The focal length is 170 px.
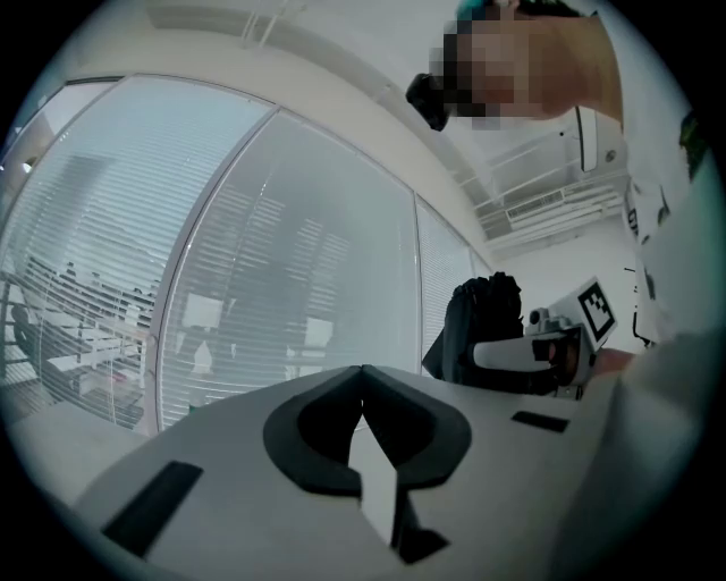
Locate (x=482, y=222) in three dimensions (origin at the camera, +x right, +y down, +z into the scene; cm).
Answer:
(219.1, -122.2, 265.1)

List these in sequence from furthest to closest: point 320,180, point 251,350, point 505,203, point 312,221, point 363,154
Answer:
point 505,203, point 363,154, point 320,180, point 312,221, point 251,350

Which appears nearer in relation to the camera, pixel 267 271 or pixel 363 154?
pixel 267 271

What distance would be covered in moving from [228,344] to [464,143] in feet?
9.491

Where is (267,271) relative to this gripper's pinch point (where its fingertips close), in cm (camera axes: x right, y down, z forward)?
(-32.5, -11.2, 41.0)

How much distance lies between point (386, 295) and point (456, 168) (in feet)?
8.317

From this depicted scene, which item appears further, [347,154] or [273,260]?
[347,154]

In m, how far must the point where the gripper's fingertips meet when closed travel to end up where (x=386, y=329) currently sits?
0.695

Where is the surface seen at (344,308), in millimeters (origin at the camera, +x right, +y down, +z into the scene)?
(-75, 74, 671)

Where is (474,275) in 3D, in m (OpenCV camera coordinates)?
(1.285, -0.165, 1.766)

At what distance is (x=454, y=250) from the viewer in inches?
59.04

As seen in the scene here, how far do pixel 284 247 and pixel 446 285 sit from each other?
1.146 m

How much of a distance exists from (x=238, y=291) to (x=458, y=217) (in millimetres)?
2267

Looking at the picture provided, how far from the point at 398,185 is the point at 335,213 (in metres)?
0.695

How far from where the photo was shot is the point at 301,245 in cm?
61.0

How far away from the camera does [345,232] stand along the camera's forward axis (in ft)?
2.457

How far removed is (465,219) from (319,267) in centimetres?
226.3

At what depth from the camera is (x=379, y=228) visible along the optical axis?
2.939 feet

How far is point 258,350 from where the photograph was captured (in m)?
0.457

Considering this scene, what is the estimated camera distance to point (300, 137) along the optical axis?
68.9cm

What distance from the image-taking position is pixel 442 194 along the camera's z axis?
167.9cm

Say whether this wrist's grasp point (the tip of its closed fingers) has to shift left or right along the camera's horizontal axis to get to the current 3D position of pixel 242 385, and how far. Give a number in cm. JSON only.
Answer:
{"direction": "left", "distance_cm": 36.5}

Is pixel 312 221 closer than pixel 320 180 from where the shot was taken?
Yes

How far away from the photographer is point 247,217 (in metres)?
0.504

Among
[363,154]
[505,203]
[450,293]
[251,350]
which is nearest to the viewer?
[251,350]

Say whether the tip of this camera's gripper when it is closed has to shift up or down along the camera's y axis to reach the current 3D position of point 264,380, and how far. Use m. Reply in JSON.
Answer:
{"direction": "down", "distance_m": 0.228}

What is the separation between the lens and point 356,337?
2.233ft
